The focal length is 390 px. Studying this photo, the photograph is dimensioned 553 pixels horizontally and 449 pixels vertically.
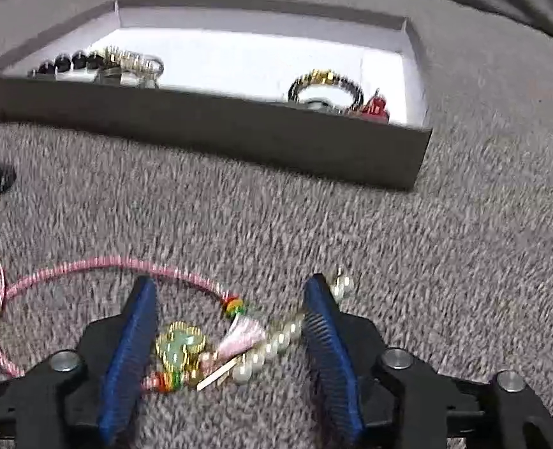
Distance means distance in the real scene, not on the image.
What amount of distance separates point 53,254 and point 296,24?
0.280 metres

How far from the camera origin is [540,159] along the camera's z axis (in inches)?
8.36

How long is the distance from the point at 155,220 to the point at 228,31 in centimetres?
24.7

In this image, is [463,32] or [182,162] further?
[463,32]

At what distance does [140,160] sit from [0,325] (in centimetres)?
10.7

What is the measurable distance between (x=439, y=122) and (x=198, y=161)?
15.7 centimetres

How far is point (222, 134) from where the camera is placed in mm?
190

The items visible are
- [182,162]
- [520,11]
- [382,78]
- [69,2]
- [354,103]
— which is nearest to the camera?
[182,162]

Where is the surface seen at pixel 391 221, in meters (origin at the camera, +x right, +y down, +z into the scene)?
(0.051, -0.001, 0.167)

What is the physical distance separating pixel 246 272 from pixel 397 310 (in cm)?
5.7

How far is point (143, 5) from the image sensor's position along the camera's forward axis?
0.330 metres

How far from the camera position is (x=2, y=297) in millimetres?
120

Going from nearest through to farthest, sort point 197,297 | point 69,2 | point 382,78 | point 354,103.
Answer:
point 197,297
point 354,103
point 382,78
point 69,2

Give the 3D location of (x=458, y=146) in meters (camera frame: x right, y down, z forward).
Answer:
(0.111, -0.045, 0.216)

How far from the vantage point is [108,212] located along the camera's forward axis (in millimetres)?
160

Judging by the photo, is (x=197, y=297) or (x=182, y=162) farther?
(x=182, y=162)

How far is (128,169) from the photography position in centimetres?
18.2

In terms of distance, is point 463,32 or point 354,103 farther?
point 463,32

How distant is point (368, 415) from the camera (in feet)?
0.229

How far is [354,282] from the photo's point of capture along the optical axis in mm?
142

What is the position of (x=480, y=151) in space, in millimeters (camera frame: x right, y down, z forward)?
(126, -41, 213)

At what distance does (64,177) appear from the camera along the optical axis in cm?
17.6

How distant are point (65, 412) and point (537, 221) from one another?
20.9 centimetres
